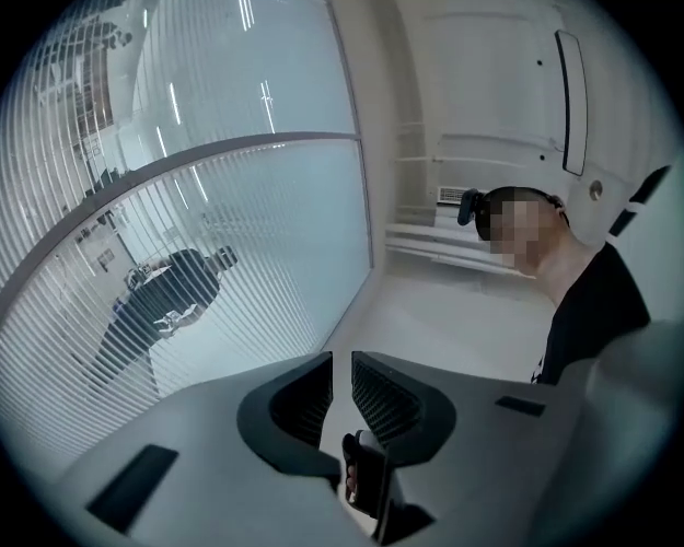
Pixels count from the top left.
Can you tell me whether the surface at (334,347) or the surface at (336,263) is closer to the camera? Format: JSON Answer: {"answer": "surface at (336,263)"}
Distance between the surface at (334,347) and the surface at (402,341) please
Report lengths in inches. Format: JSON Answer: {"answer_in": 19.7}
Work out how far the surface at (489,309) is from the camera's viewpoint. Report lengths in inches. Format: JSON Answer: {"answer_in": 44.8}
